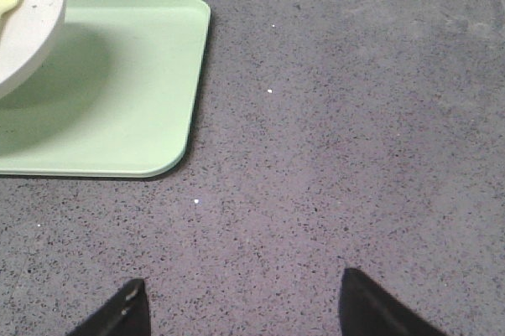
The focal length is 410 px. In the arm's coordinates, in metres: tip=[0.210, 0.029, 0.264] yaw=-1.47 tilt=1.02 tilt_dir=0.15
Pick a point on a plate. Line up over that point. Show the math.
Plate: pixel (27, 35)
Where the gripper would land: below the picture
Offset right in the picture: about -0.187 m
Offset up in the picture: about 0.273 m
Picture right, in the arm's axes = (cos(yaw), sin(yaw)) = (cos(-1.47), sin(-1.47)) = (0.101, -0.995)
Picture up, in the arm's axes = (-sin(yaw), cos(yaw)) = (0.995, 0.101)
Move = offset right * picture right + offset up * picture up = -0.187 * (0.101, -0.995) + 0.273 * (0.995, 0.101) = (0.253, 0.214) m
Target = tip + move = (0.210, 0.029) + (0.253, 0.214) = (0.463, 0.243) m
Length of the move = sqrt(0.253^2 + 0.214^2) = 0.331 m
Already lined up (within 0.02 m)? 0.331 >= 0.02, so no
